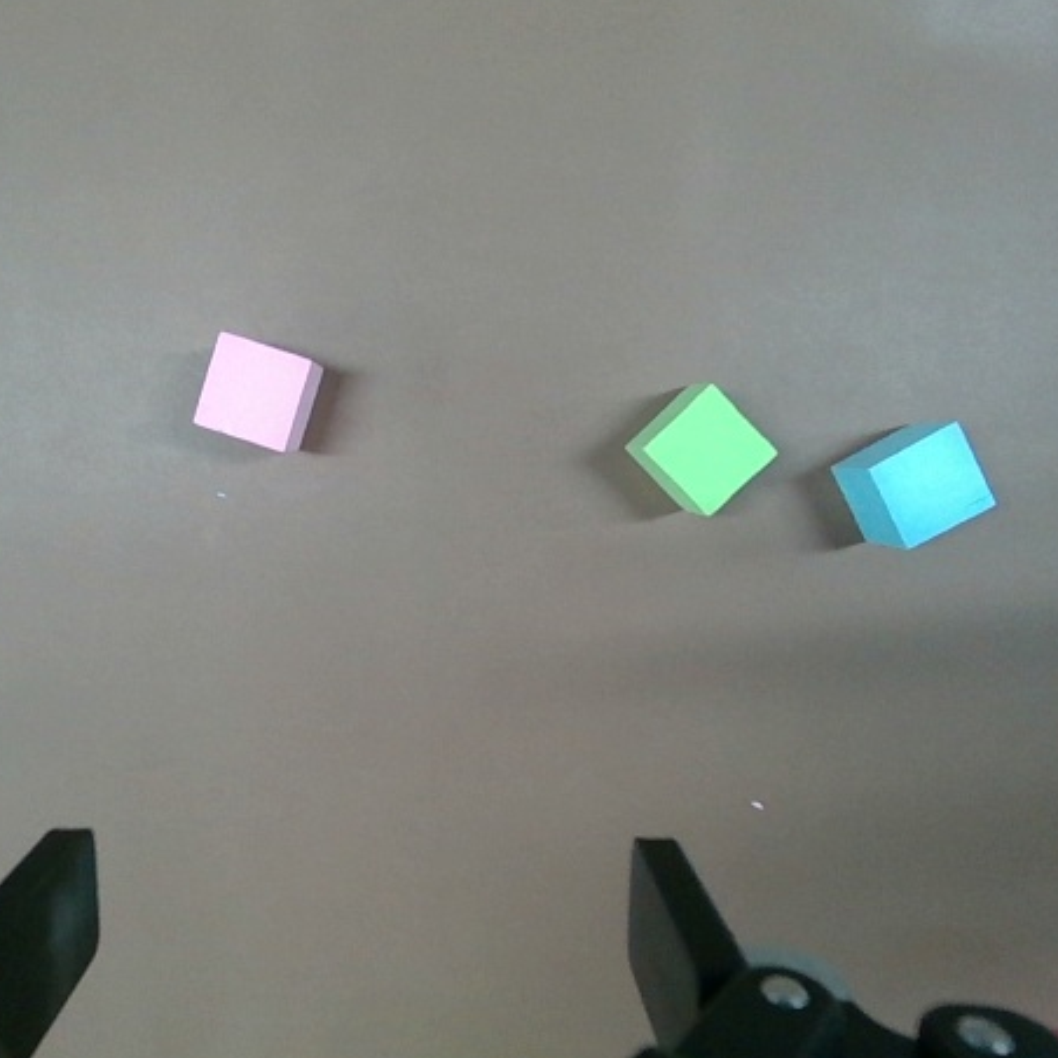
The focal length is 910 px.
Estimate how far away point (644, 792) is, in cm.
64.4
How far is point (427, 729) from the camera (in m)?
0.643
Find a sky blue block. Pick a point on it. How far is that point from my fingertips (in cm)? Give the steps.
Where the fingertips would meet: pixel (364, 884), depth: about 16.4 cm
Sky blue block: pixel (916, 483), depth: about 56.3 cm
Forward = object depth - fingertip depth = 56.3 - 16.4 = 39.9 cm
Right of the fingertips: about 31.9 cm
Down from the fingertips: about -9.9 cm
Total distance = sqrt(forward^2 + right^2 + down^2) = sqrt(39.9^2 + 31.9^2 + (-9.9)^2) = 52.0 cm
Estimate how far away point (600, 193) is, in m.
0.609
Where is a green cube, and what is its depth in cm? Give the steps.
Location: (703, 450)
Edge pixels: (663, 409), (739, 489)
Span in pixels = sqrt((739 - 663)^2 + (489 - 409)^2) = 110 px
Physical span: about 6.9 cm
Depth = focal length * physical span / span in pixels = 910 * 6.9 / 110 = 57.1 cm
